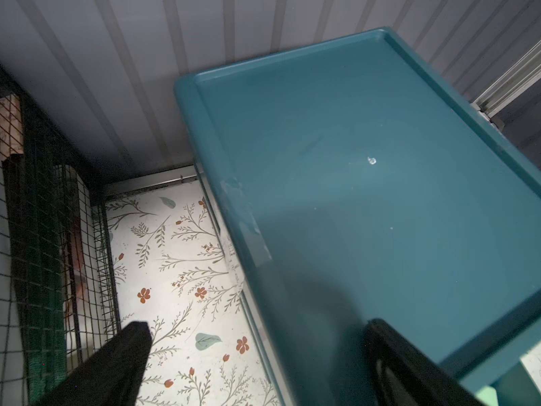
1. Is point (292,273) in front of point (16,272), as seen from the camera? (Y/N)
Y
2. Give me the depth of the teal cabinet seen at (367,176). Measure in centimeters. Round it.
13cm
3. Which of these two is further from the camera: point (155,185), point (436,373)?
point (155,185)
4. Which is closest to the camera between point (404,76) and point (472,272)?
point (472,272)
